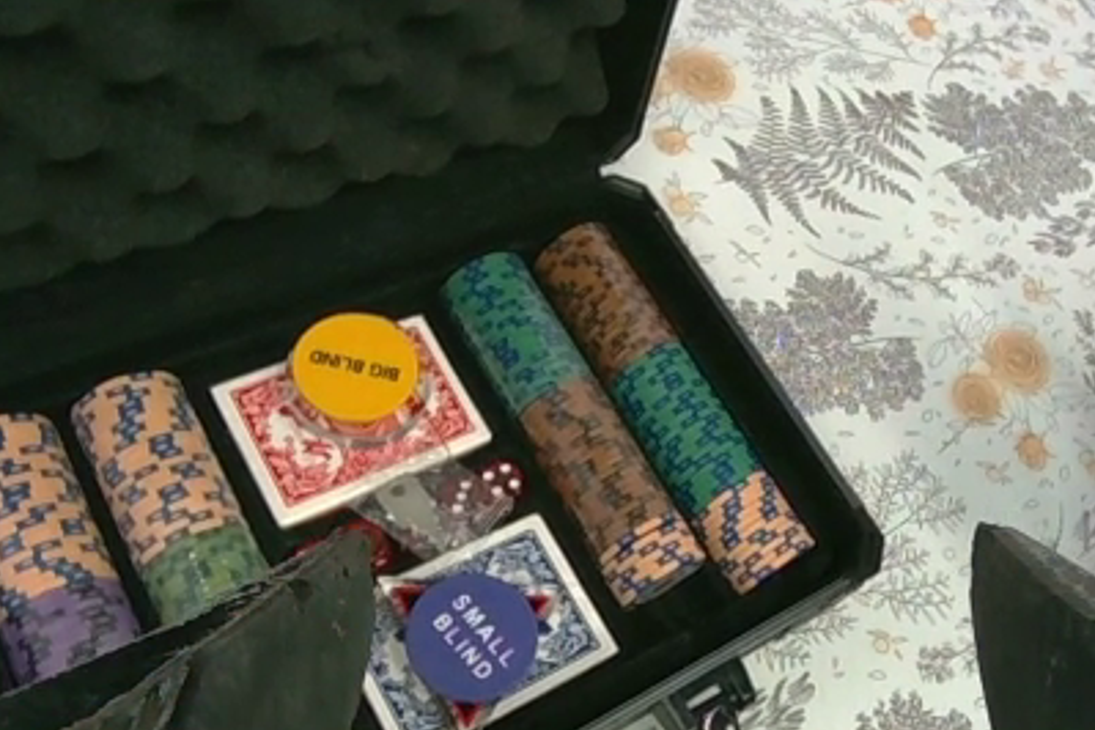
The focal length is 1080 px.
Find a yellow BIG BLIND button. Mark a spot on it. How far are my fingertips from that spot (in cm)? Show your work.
Where the fingertips would meet: at (668, 565), depth ≈ 14.9 cm
Yellow BIG BLIND button: at (352, 363), depth ≈ 42.4 cm
Ahead = object depth - fingertip depth = 42.4 - 14.9 = 27.5 cm
Right of the fingertips ≈ -12.8 cm
Down from the fingertips ≈ -4.3 cm
Straight-line distance = sqrt(ahead^2 + right^2 + down^2) = sqrt(27.5^2 + (-12.8)^2 + (-4.3)^2) = 30.6 cm
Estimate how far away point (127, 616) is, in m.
0.360
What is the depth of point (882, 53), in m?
0.670
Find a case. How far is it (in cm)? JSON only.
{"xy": [187, 56], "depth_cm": 33.6}
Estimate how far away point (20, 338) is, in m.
0.373
